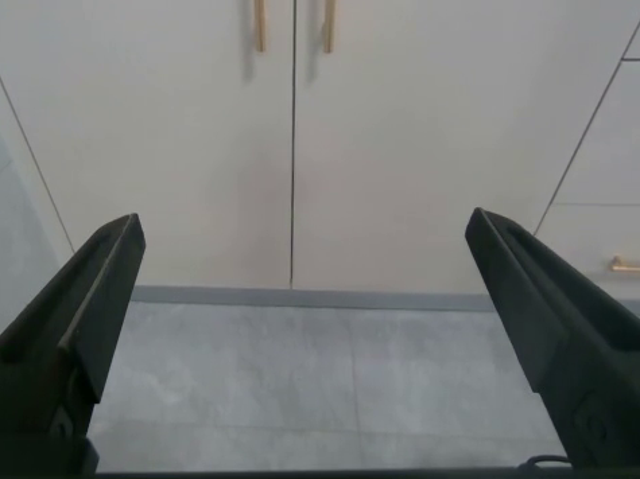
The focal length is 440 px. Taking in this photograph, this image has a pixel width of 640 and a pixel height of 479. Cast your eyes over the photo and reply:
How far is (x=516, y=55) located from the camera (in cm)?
57.7

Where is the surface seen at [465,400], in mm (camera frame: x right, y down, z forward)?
(274, 306, 851)

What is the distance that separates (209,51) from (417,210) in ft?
1.341

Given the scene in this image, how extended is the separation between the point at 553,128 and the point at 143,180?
614 mm

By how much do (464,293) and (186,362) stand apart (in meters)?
0.583

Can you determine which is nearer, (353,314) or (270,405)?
(270,405)

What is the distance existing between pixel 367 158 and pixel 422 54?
162 mm

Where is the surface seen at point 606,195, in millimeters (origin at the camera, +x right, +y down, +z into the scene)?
(457, -70, 742)

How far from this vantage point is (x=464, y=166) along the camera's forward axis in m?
0.688

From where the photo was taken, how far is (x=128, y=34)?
0.523 meters

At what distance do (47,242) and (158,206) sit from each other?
230 mm

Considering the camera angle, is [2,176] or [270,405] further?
[270,405]

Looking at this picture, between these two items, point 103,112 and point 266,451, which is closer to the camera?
point 103,112

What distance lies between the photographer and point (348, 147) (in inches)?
25.80

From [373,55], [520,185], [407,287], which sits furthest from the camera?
[407,287]

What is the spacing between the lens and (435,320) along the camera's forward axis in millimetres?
988

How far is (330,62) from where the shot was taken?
0.567 meters

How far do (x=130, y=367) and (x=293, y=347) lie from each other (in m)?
0.338

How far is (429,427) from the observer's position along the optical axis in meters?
0.807

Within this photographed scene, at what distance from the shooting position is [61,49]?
528mm

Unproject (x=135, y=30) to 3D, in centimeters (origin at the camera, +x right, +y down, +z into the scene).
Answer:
(-22.9, -26.0, 52.1)

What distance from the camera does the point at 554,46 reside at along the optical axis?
571mm

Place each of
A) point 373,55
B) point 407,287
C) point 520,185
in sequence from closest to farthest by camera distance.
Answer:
point 373,55
point 520,185
point 407,287
